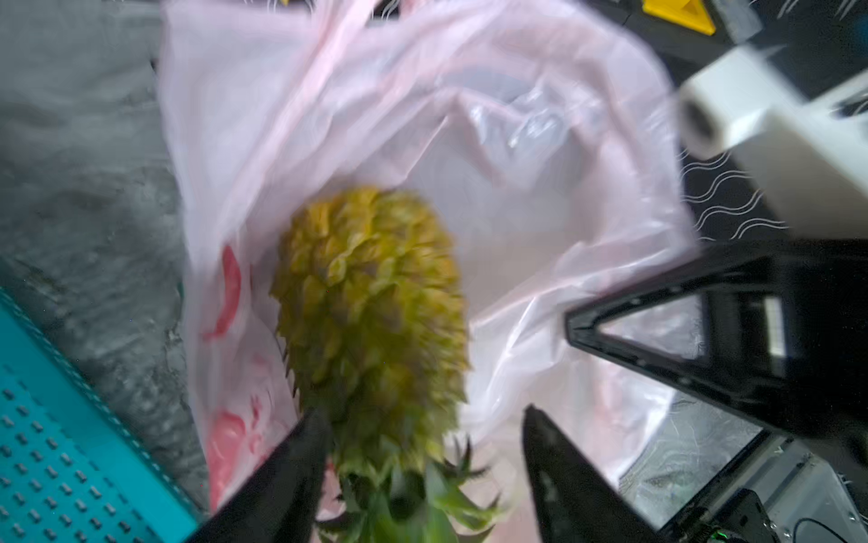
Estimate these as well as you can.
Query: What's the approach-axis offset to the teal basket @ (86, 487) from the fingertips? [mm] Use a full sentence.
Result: To be level with the teal basket @ (86, 487), the gripper must still advance 59 millimetres.
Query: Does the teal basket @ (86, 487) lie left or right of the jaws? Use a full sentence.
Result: Relative to the gripper, the teal basket @ (86, 487) is on the left.
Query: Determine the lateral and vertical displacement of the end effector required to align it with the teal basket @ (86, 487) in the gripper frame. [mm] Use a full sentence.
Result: The alignment correction needed for the teal basket @ (86, 487) in the gripper frame is 238 millimetres left and 142 millimetres down.
